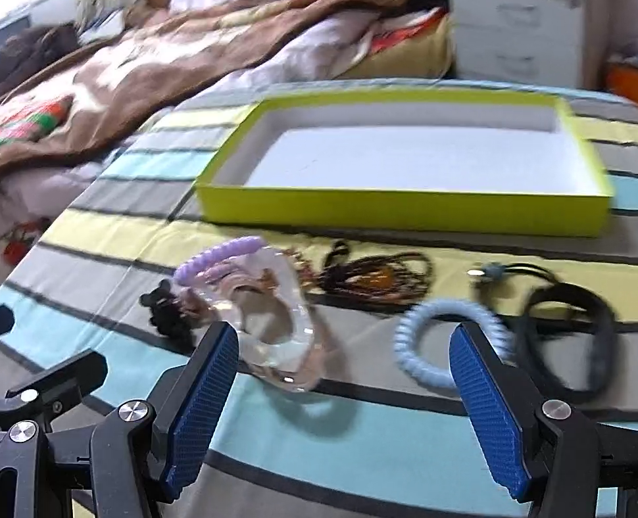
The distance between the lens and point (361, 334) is 0.20 m.
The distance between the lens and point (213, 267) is 0.20 m.
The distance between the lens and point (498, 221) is 0.23 m.
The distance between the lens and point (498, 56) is 0.90 m.
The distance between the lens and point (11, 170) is 0.51 m.
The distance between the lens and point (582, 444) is 0.06 m.
